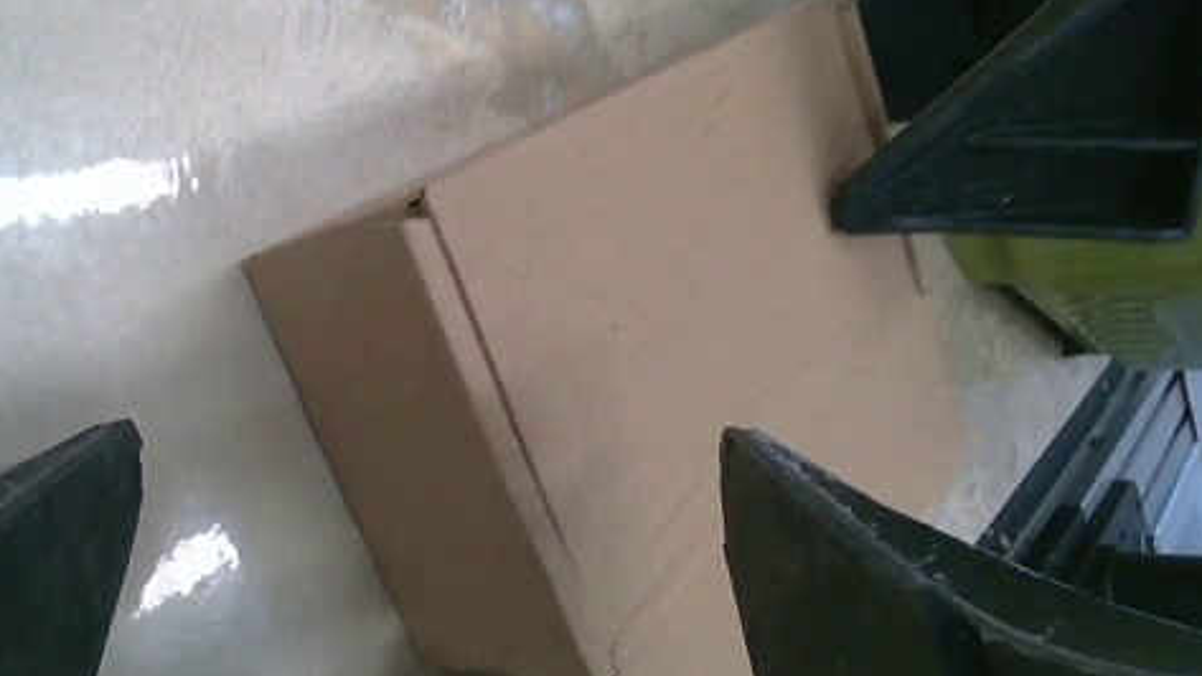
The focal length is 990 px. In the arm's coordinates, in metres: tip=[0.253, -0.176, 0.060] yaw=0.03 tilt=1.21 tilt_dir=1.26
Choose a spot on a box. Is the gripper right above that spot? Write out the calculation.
Box: at (524, 344)
Where the gripper would land: (246, 465)
Offset right in the image ≈ 0.023 m
Offset up in the image ≈ 0.019 m
Image right, in the arm's axes = (cos(yaw), sin(yaw)) = (cos(0.03), sin(0.03)) = (1.000, 0.030)
Image up, in the arm's axes = (-sin(yaw), cos(yaw)) = (-0.030, 1.000)
Move = offset right * image right + offset up * image up = 0.023 * (1.000, 0.030) + 0.019 * (-0.030, 1.000) = (0.022, 0.020) m
New position = tip + move = (0.253, -0.176) + (0.022, 0.020) = (0.275, -0.156) m
Length of the move = sqrt(0.022^2 + 0.020^2) = 0.030 m
Lined up (within 0.02 m)? 0.030 >= 0.02, so no
